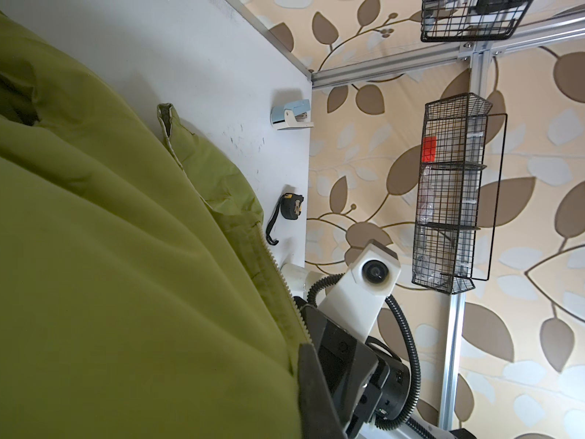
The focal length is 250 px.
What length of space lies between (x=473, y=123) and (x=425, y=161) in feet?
0.510

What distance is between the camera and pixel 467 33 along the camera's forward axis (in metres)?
0.270

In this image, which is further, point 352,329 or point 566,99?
point 566,99

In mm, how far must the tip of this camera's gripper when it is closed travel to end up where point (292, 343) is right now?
14

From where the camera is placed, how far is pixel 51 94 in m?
0.194

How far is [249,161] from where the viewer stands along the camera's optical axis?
0.507 metres

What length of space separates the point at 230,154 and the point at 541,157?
657 millimetres

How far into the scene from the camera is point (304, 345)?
0.089 metres

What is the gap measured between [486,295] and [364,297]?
549 mm

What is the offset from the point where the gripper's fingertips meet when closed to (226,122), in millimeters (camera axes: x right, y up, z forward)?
(-119, 216, 353)

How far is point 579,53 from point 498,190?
281mm

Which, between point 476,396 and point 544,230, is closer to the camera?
point 544,230

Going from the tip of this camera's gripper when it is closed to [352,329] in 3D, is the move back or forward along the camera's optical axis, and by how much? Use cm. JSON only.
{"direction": "forward", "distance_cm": 12.3}

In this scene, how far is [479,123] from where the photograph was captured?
0.550m

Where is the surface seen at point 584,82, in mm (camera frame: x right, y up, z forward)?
(586, 258, 489)

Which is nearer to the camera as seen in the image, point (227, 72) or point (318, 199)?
point (227, 72)

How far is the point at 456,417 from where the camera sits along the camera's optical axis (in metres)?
0.630

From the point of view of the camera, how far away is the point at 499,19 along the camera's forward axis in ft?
0.799

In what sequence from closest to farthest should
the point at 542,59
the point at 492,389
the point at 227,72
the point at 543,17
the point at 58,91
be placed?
the point at 58,91
the point at 227,72
the point at 543,17
the point at 542,59
the point at 492,389

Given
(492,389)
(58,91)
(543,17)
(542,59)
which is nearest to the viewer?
(58,91)

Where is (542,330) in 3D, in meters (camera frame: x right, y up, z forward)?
(0.555, -0.231, 0.539)

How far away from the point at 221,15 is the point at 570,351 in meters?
0.933

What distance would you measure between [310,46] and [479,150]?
0.460m

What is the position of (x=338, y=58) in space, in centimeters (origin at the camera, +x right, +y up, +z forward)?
(12.5, 40.4, 65.5)

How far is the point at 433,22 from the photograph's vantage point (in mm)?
263

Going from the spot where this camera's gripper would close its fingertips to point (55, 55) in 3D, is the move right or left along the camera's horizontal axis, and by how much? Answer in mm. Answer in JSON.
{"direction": "left", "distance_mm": 195}

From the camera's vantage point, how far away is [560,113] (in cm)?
50.7
